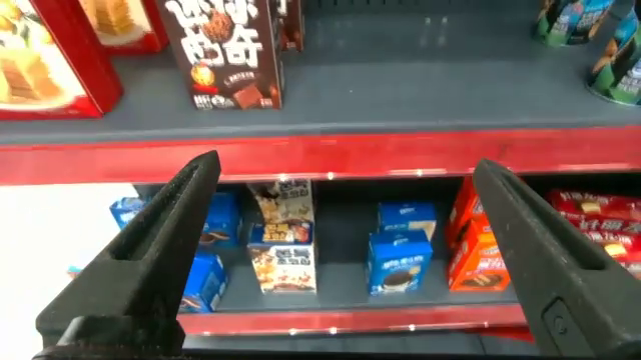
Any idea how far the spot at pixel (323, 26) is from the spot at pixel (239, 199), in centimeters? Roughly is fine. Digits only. 42
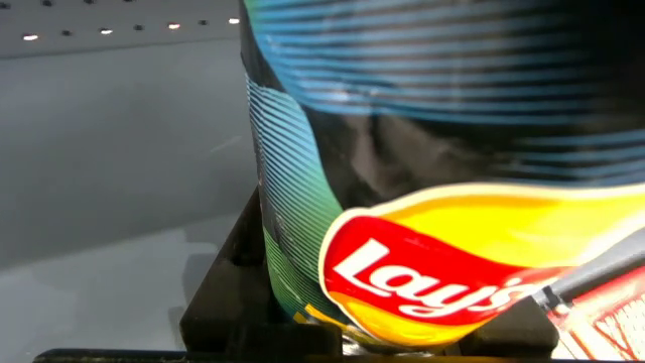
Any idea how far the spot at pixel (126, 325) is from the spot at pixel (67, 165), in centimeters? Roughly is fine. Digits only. 11
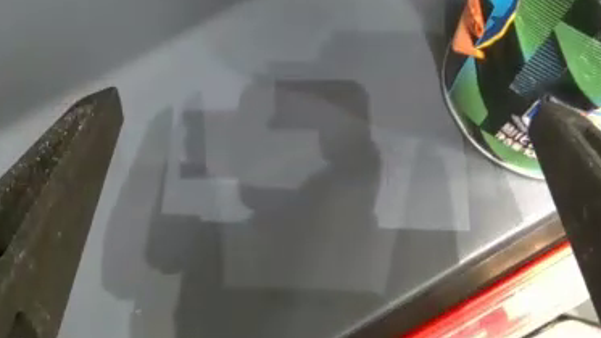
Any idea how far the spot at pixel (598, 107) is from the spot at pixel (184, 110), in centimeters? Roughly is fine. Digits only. 13
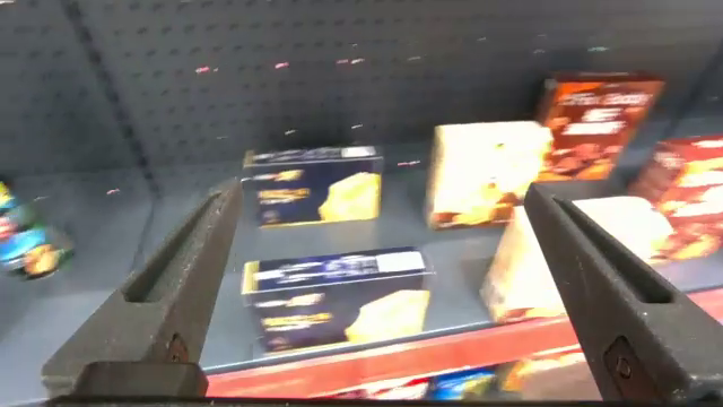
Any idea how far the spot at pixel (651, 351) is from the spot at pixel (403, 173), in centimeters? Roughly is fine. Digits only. 58
